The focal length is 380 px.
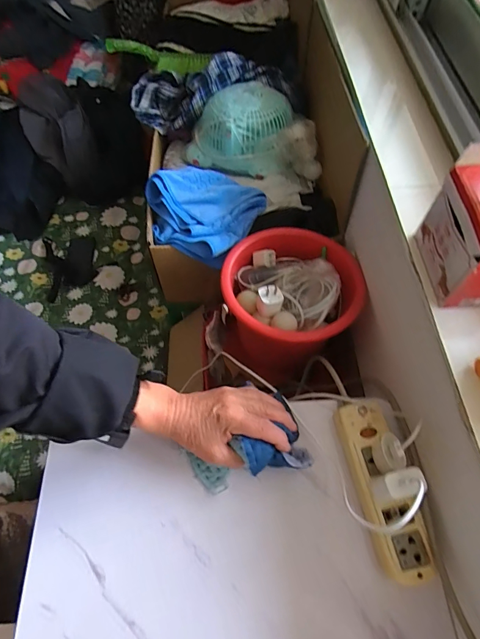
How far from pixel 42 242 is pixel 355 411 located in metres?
0.954

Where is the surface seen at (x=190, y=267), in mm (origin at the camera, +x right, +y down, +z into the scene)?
(-90, -94, 697)

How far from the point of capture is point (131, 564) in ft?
1.367

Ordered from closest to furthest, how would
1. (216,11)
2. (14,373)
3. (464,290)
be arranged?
(14,373) < (464,290) < (216,11)

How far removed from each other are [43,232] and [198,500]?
93.8 centimetres

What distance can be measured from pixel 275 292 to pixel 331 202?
265 mm

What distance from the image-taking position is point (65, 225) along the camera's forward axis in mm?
1096

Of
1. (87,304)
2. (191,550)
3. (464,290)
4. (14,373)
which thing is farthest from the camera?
(87,304)

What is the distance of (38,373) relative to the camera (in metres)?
0.337

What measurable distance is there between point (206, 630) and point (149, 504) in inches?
5.36

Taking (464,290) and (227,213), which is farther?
(227,213)

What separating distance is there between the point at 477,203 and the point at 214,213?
16.83 inches

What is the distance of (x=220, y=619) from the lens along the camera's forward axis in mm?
395

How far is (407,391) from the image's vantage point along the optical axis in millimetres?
503

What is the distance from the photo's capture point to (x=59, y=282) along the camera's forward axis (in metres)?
0.999

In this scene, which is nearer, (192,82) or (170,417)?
(170,417)

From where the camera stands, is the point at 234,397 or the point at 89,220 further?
the point at 89,220

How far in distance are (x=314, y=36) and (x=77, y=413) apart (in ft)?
2.849

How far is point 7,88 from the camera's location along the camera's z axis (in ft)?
4.382

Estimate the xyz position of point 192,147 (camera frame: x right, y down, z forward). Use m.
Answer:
(-0.098, -0.356, 0.789)

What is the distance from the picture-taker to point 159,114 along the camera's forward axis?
845 mm

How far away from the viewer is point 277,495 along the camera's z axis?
45.8 cm

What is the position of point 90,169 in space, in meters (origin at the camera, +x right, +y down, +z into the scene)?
(-0.433, -0.435, 1.105)
